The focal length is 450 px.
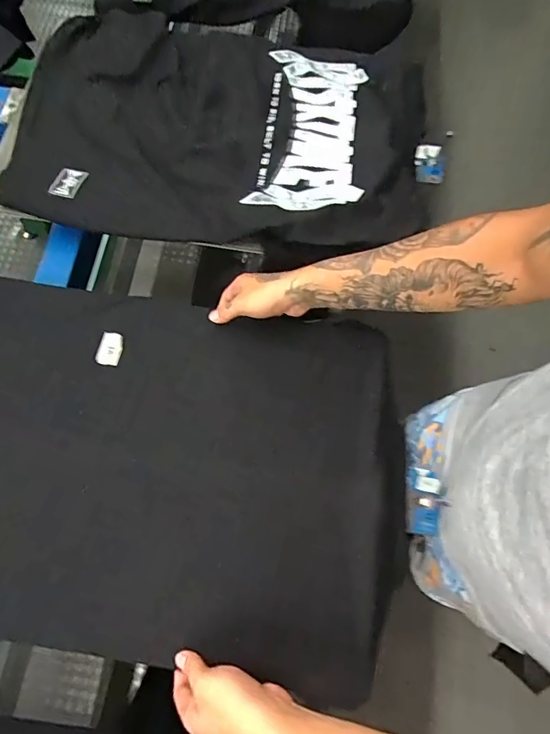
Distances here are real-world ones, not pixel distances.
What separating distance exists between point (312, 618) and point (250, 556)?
0.093 metres

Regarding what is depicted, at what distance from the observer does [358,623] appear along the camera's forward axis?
52.2 cm

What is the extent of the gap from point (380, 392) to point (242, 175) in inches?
14.24

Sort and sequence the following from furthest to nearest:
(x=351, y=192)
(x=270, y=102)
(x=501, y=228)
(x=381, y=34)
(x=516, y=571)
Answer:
(x=381, y=34), (x=270, y=102), (x=351, y=192), (x=501, y=228), (x=516, y=571)

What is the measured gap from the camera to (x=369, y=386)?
570 millimetres

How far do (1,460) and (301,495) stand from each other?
14.63 inches

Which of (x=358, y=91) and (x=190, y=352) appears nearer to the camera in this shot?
(x=190, y=352)

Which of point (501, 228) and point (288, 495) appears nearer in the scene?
point (501, 228)

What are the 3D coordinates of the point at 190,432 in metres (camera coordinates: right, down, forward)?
(-0.108, 0.081, 0.575)

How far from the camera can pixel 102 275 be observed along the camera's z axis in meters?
0.969

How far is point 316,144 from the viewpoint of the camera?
2.203ft

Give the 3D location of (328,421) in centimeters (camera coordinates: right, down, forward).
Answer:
(6.5, 6.6, 57.2)

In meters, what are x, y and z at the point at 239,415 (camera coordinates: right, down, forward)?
(-0.046, 0.060, 0.577)

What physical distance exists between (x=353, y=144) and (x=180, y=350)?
410mm

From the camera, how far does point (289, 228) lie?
583 mm

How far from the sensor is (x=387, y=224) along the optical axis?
0.617 metres

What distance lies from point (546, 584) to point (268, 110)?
69.6cm

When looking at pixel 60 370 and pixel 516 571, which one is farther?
pixel 60 370

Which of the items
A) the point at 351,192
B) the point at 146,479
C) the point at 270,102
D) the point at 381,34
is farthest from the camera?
the point at 381,34

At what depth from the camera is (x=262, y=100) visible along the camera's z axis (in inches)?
27.53

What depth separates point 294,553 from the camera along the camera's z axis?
554 mm

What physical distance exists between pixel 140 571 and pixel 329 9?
0.953 metres

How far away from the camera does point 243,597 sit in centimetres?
53.4
